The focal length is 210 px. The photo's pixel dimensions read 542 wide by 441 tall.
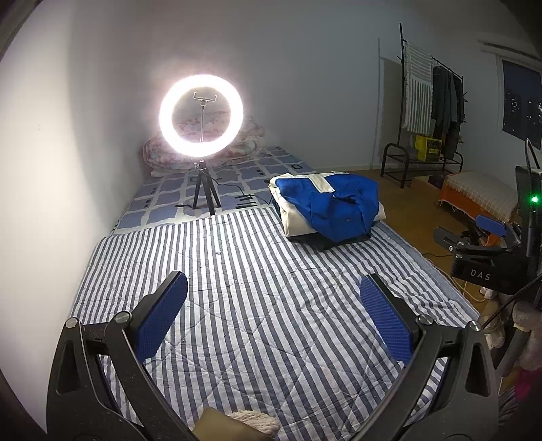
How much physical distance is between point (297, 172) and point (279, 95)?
0.954 meters

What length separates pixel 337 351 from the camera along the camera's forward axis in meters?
0.287

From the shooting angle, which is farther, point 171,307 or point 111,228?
point 111,228

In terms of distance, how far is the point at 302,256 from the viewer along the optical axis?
0.515 m

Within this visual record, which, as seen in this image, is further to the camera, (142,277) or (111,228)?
(111,228)

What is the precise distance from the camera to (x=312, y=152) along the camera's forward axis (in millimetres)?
1983

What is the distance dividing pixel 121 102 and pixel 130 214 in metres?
0.643

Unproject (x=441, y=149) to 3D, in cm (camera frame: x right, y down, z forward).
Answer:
(209.1, -82.2, 181.4)

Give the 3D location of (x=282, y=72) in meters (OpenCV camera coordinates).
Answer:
(0.099, -1.255, 1.502)

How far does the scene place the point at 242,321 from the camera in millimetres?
356

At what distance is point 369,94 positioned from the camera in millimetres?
1794

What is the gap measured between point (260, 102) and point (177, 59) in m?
0.826

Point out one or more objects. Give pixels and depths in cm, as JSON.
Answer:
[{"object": "checked blue bedsheet", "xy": [236, 179], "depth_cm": 104.8}, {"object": "blue-and-white striped quilt", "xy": [257, 305], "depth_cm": 39.1}]

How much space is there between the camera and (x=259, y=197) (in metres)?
0.853

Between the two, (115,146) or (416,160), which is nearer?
(115,146)

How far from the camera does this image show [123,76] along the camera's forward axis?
748 millimetres

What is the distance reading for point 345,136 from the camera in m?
1.983

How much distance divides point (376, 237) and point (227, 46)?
1.748m
